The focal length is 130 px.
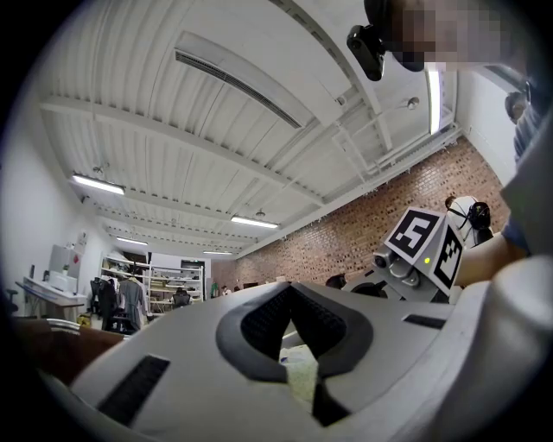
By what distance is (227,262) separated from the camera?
4.435m

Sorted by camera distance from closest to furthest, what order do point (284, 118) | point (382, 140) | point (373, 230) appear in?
point (284, 118) → point (382, 140) → point (373, 230)

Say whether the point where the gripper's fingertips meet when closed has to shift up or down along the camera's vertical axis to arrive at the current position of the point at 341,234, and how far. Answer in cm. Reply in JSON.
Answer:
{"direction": "down", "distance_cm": 26.0}

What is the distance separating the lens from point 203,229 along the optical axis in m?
3.359

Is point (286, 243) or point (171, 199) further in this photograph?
point (286, 243)

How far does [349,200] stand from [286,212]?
149.3 centimetres

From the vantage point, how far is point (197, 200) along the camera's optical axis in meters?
2.328

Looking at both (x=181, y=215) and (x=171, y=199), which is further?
(x=181, y=215)

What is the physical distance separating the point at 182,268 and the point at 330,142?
17.961ft

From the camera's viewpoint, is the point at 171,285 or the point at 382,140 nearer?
the point at 382,140

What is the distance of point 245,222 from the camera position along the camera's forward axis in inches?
100.03

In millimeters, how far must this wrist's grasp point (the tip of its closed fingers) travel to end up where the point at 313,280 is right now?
2925

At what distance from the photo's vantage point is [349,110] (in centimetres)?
121.2

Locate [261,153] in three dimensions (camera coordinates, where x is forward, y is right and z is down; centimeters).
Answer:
(167.4, -26.7, -90.7)

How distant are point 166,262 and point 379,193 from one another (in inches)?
245.31

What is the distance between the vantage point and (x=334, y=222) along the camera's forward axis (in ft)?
8.625

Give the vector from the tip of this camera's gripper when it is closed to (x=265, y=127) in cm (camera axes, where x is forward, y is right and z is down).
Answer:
(123.3, -18.5, -113.2)

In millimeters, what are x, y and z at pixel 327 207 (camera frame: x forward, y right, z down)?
(2786, 1023, -249)

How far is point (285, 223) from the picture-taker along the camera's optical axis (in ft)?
11.571

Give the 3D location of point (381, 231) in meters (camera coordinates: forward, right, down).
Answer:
(1.938, 1.753, 0.226)

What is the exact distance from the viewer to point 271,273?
351.4 centimetres

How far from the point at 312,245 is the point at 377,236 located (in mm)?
1343

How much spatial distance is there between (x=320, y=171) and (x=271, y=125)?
115.8 centimetres

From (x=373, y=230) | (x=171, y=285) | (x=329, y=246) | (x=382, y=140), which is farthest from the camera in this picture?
(x=171, y=285)

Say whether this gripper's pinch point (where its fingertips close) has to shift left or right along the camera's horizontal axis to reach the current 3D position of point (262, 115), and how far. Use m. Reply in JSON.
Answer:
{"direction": "left", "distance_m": 0.212}

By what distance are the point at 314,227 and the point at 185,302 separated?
12.246 ft

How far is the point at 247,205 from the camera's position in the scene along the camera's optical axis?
2739mm
